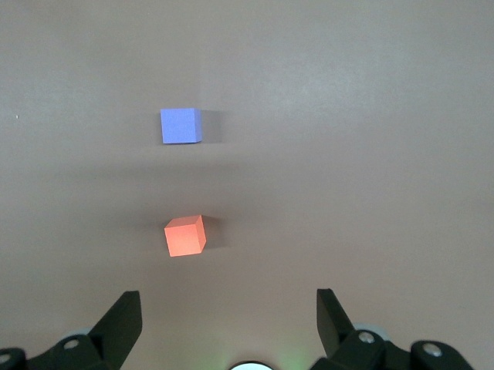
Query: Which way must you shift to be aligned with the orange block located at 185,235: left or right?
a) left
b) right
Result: a
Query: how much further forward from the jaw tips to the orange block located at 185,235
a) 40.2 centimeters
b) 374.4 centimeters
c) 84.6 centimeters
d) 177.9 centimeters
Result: a
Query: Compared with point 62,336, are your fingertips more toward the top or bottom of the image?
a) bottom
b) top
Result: b
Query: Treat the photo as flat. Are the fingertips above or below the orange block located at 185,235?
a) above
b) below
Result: b
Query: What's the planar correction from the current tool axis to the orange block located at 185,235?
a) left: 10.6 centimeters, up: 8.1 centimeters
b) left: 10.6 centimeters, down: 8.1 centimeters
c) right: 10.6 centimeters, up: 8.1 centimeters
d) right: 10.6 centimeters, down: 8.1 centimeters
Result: b
